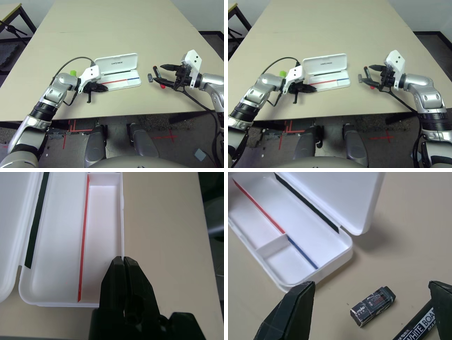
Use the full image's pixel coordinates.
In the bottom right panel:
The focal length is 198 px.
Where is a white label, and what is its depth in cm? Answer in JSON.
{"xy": [412, 337], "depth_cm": 16.2}
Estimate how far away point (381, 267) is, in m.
0.211
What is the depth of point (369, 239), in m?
0.233
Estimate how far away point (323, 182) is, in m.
0.200
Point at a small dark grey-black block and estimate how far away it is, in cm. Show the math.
Location: (372, 305)
Endpoints: (353, 319), (392, 292)
Size in pixels = √((392 − 353)² + (319 − 292)²) = 47 px
Physical size ≈ 4.3 cm
Depth = focal length × physical size ÷ size in pixels = 198 × 4.3 ÷ 47 = 18.1 cm
